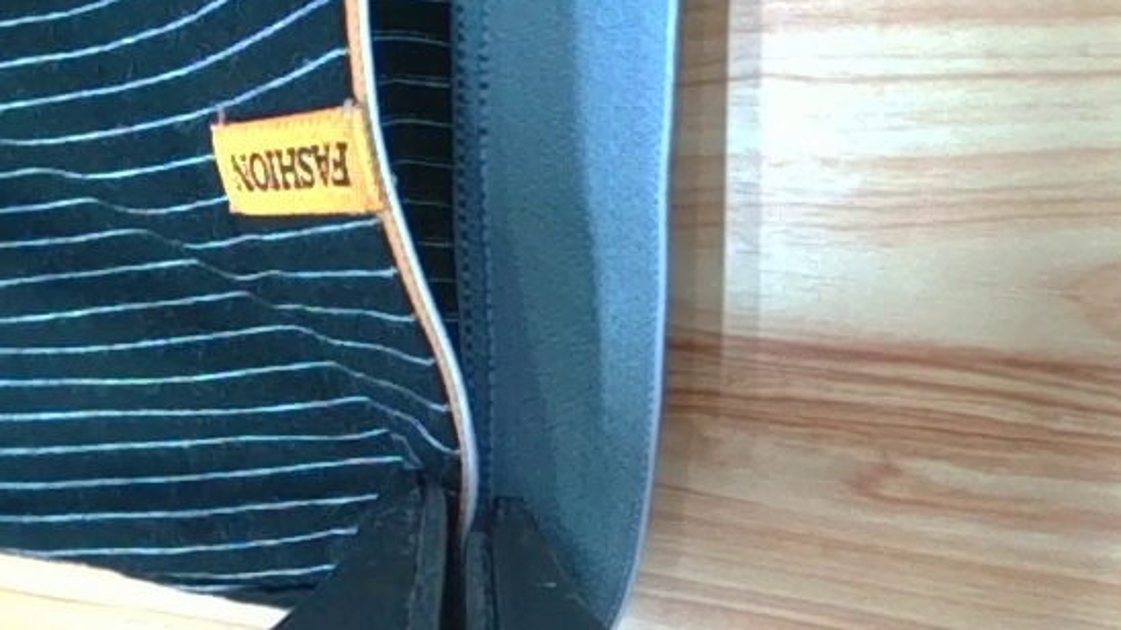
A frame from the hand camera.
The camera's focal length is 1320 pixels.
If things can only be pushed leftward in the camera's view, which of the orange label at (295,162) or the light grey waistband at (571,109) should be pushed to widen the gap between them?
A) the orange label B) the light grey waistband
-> A) the orange label
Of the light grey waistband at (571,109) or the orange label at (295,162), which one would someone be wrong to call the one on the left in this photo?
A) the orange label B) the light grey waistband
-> B) the light grey waistband
